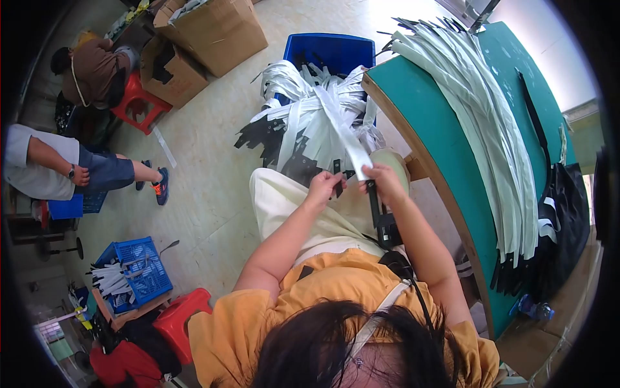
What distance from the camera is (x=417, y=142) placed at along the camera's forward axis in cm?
38.0

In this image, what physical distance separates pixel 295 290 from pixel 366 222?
312mm

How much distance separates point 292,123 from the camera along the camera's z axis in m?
0.639

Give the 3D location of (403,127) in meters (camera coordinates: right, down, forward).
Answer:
(0.215, -0.155, 0.397)

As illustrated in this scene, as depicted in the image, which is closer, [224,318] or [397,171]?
[224,318]

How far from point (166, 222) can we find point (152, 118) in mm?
815

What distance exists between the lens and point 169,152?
3.834 feet

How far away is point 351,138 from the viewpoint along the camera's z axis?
47.7 cm

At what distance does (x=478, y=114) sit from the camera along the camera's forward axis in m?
0.326

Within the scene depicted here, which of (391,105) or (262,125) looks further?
(262,125)

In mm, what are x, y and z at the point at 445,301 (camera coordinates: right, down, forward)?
(243, 187, 253)

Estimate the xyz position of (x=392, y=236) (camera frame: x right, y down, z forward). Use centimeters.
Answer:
(19.1, 9.2, 41.9)

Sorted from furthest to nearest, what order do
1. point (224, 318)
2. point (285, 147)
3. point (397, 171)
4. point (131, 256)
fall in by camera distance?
point (131, 256) → point (285, 147) → point (397, 171) → point (224, 318)

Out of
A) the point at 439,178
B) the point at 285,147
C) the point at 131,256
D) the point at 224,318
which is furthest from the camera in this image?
the point at 131,256

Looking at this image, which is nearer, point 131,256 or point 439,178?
point 439,178

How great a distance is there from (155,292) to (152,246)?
0.364 metres

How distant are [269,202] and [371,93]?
0.392 meters

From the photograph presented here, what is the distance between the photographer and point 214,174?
113.1 cm

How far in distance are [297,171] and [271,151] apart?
0.410 ft

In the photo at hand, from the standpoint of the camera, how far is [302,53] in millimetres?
884

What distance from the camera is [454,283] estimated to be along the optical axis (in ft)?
0.905

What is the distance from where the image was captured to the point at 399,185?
359 mm

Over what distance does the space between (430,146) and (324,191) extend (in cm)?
25.9
